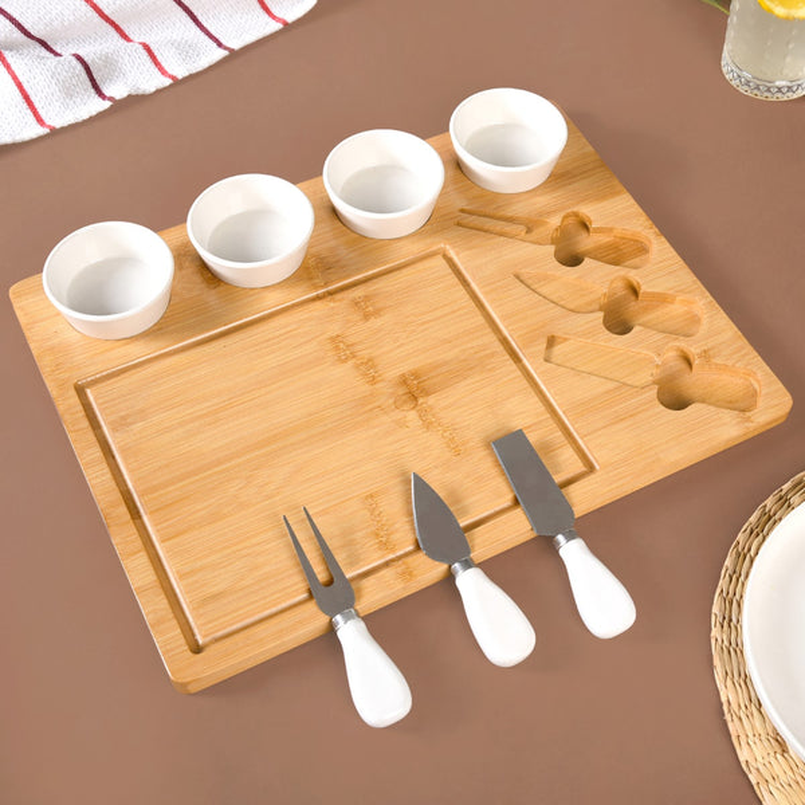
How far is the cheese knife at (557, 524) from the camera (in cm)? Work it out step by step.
Edges: (511, 431), (622, 634)
Physical size across the view ~ 16.7 cm
Size in pixels = sqrt((622 - 511)**2 + (634 - 431)**2) = 231 px
Focal length ~ 910 px
Depth = focal length * physical size / size in pixels = 910 * 16.7 / 231 = 65.8 cm
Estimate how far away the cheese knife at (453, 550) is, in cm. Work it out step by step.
Edges: (410, 478), (529, 656)
Physical size across the view ~ 14.8 cm
Size in pixels = sqrt((529 - 410)**2 + (656 - 478)**2) = 214 px
Depth = focal length * physical size / size in pixels = 910 * 14.8 / 214 = 62.9 cm
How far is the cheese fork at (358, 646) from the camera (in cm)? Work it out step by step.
Edges: (306, 509), (393, 725)
Physical size across the view ~ 15.4 cm
Size in pixels = sqrt((393 - 306)**2 + (725 - 509)**2) = 233 px
Depth = focal length * physical size / size in pixels = 910 * 15.4 / 233 = 60.1 cm
